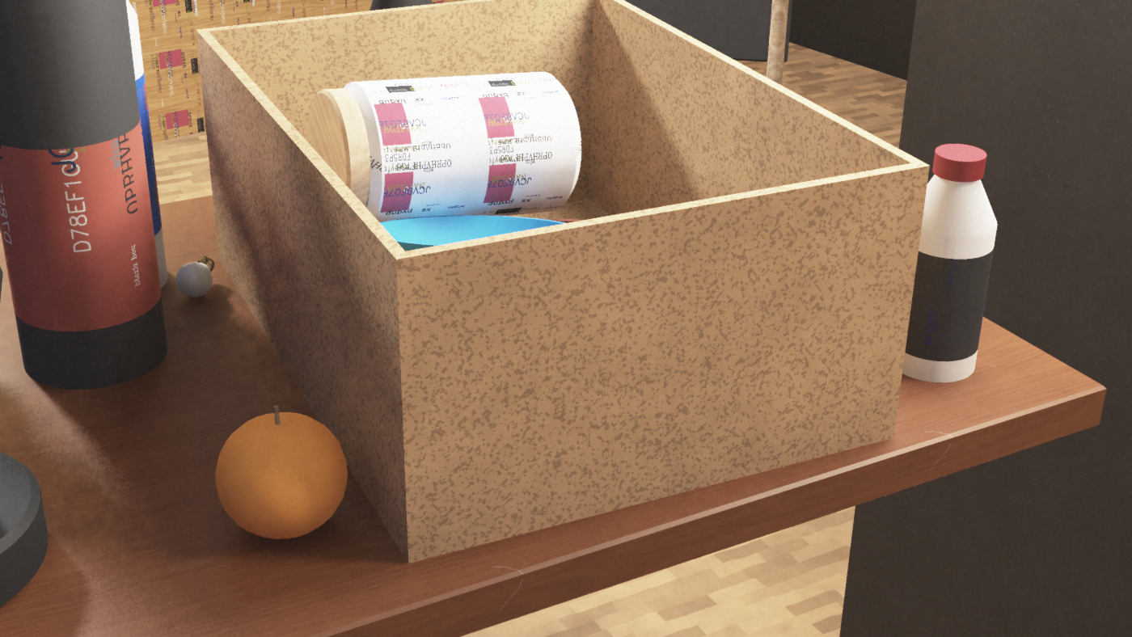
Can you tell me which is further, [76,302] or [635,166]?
[635,166]

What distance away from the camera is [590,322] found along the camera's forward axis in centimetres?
75.1

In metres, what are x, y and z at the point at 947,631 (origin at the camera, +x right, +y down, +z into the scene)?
(0.419, 0.344, 1.658)

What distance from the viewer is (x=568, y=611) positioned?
2.157 m

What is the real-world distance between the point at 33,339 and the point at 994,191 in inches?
36.22

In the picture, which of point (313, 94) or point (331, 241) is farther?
point (313, 94)

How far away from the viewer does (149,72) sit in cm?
374.4

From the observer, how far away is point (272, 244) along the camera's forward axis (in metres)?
0.919

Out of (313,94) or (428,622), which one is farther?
(313,94)

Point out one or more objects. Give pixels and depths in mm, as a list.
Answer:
- jar [450,144]: 898 mm
- bulb [196,277]: 1018 mm

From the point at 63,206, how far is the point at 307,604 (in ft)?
0.952

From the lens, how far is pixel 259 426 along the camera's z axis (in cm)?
76.6

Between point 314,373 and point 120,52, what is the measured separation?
0.213 meters

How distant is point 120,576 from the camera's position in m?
0.753

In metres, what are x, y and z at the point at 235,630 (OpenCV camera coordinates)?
(-0.157, 0.148, 0.717)

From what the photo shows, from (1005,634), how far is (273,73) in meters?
0.983

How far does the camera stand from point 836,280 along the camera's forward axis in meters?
0.810

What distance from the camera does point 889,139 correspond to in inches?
154.33
